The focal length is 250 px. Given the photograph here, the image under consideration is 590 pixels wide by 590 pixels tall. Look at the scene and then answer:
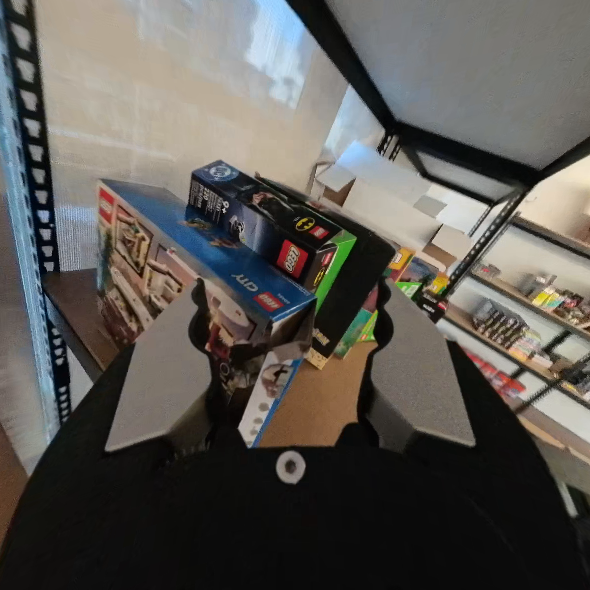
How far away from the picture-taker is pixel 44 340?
47.1 cm

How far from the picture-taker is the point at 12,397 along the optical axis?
1.623 ft

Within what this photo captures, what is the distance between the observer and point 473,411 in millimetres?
64

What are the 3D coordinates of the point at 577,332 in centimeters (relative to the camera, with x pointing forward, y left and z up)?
(219.9, -251.2, -32.9)

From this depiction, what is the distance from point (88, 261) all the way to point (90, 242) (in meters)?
0.039

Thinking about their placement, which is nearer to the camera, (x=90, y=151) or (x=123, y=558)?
(x=123, y=558)

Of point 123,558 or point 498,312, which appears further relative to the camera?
point 498,312

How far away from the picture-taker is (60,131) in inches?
13.41

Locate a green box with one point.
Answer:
[338, 255]

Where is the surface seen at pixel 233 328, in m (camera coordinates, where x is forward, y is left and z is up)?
(0.199, 0.050, -0.027)

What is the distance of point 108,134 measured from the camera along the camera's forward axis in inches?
15.00

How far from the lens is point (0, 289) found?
0.388m

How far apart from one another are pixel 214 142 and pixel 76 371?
0.608 meters

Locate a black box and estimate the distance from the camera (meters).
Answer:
(361, 271), 0.403 meters

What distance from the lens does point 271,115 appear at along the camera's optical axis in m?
0.590

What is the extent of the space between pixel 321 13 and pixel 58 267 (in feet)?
2.388

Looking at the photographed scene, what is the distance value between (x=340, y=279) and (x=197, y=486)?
0.392m

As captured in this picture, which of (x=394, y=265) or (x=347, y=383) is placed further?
(x=347, y=383)

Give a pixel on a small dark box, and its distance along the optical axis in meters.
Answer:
(255,220), 0.258 meters

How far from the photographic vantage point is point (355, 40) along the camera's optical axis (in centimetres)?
61.1
